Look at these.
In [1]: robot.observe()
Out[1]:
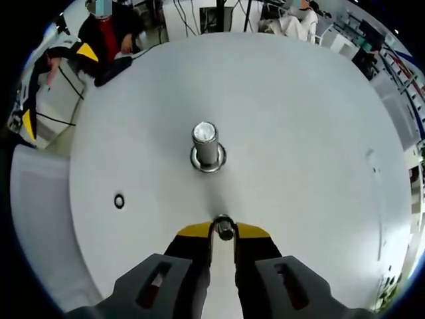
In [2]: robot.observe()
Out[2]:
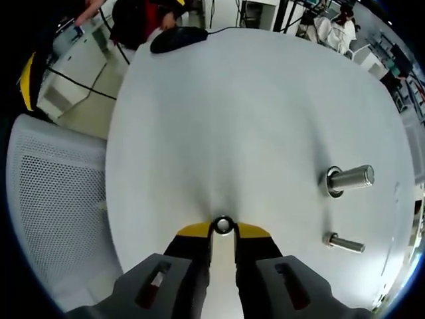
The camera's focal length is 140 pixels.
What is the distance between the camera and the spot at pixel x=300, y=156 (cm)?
13.4
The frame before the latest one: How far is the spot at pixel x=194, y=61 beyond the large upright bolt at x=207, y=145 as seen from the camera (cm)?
11.8
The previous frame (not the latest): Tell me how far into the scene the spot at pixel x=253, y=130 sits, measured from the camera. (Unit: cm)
17.2
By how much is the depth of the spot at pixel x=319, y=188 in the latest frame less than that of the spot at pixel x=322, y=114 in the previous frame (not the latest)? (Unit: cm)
6.2
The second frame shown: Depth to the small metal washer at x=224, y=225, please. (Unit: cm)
11.9
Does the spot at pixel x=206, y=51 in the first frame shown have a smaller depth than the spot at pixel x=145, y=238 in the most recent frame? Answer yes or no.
no
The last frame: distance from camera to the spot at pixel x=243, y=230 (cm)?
9.1
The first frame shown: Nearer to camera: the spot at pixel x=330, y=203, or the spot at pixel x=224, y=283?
spot at pixel x=224, y=283
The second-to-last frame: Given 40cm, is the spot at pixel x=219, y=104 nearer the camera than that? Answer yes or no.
yes
